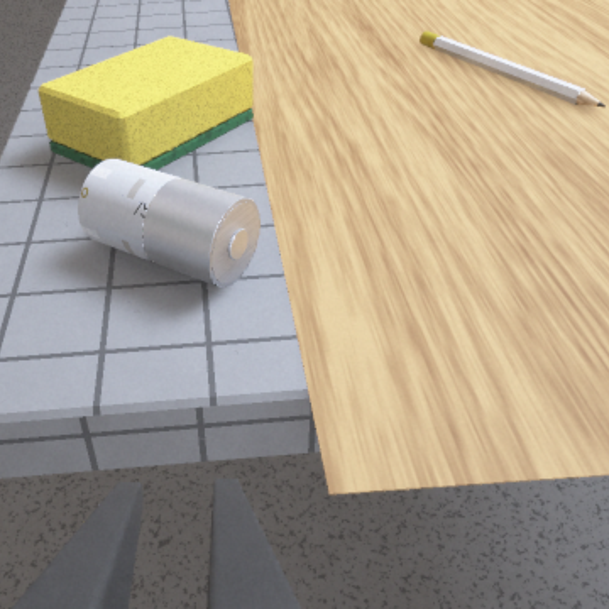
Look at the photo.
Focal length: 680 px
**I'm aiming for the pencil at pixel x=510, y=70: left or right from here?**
Right, I think.

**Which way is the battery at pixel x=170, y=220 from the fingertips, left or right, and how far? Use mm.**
About 11 mm to the left, I think.

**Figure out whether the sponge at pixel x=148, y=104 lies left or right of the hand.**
The answer is left.

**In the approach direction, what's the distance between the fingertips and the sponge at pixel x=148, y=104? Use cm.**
21.3 cm.

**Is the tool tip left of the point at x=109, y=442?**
Nope.

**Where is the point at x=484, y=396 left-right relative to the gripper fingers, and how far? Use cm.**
Just about 8.4 cm to the right.

